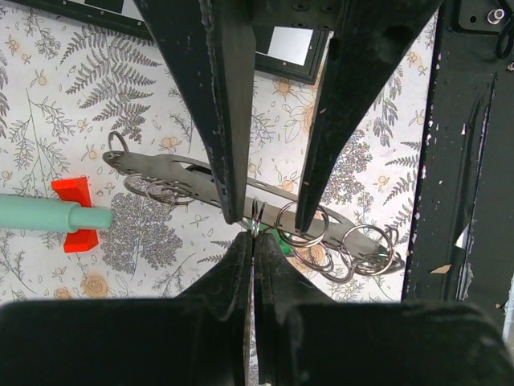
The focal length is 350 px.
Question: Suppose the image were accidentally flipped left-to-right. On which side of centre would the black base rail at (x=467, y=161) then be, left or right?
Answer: left

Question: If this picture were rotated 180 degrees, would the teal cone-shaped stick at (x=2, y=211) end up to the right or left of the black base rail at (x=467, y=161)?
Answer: right

